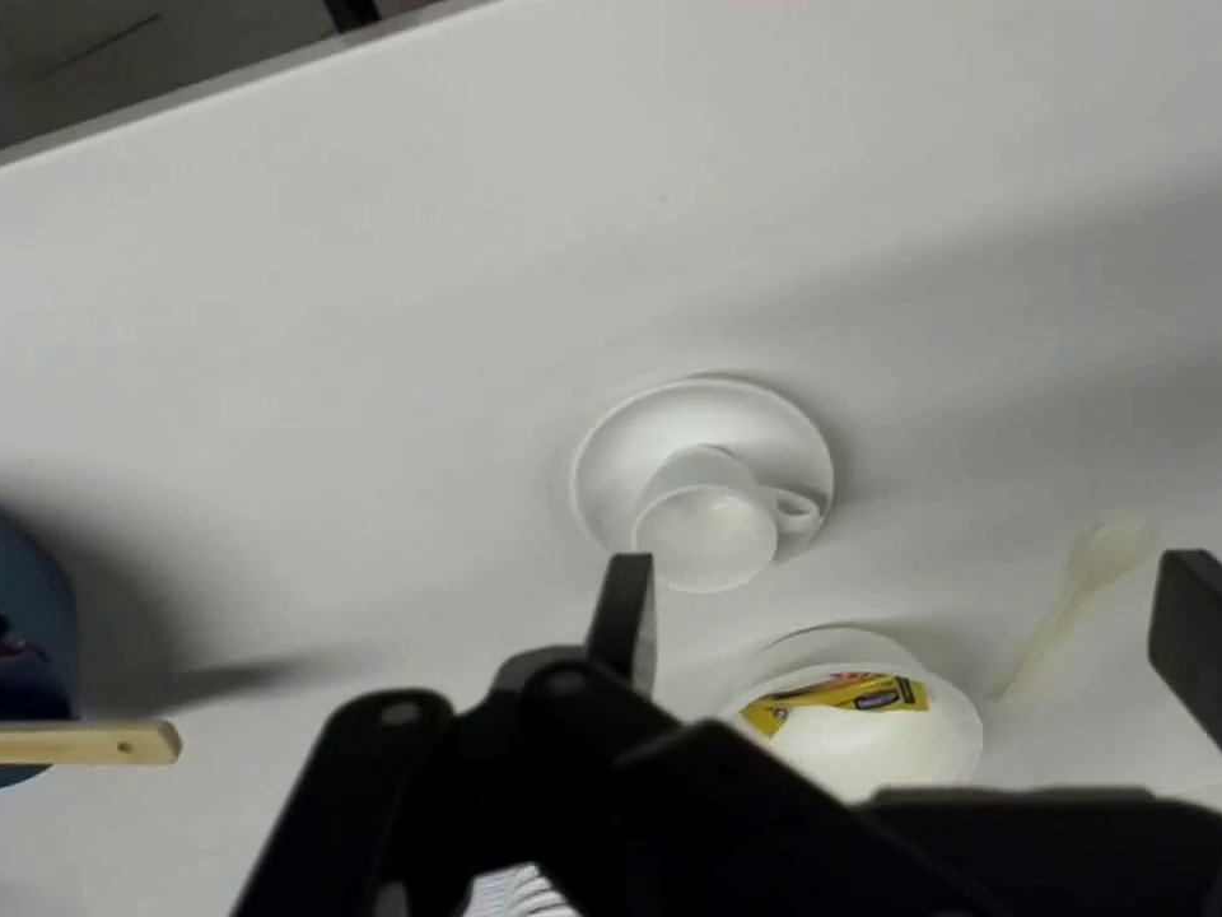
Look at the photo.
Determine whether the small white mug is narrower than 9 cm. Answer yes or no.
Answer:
yes
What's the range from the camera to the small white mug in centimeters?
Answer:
42.3 cm
